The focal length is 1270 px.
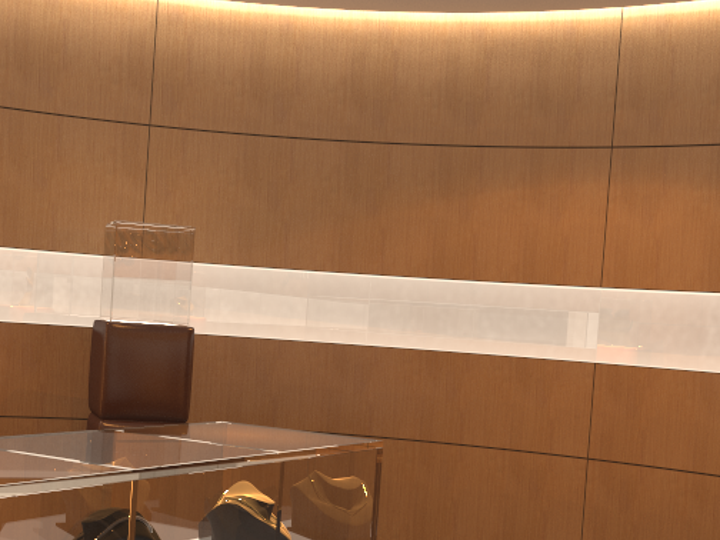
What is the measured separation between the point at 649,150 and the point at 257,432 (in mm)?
3594

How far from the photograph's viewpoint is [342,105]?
7.28 metres

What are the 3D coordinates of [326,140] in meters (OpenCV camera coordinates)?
(-0.19, -0.73, 7.27)

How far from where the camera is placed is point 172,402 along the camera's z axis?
20.6 feet

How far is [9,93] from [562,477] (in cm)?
363

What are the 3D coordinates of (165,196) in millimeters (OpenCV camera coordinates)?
(-1100, -413, 7138)

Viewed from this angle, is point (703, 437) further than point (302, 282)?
No

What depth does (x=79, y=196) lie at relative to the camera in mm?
6974

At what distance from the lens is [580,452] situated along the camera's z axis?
683 cm

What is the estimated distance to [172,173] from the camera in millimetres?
7152

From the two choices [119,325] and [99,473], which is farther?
[119,325]

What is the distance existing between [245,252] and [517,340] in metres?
1.61

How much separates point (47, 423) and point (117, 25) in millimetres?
2240

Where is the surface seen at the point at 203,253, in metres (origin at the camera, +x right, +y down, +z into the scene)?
(-0.89, -0.09, 7.18)

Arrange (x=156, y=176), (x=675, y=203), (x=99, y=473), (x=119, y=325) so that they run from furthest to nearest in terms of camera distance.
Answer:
(x=156, y=176), (x=675, y=203), (x=119, y=325), (x=99, y=473)

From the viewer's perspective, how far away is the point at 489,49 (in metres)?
7.16

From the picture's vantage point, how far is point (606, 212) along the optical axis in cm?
687

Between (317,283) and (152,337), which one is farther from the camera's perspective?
(317,283)

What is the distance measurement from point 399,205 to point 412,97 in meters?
0.60

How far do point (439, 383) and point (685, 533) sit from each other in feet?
5.06

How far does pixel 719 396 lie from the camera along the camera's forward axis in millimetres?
6441

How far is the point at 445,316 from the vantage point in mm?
7147

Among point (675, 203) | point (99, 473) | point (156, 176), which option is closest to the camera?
point (99, 473)
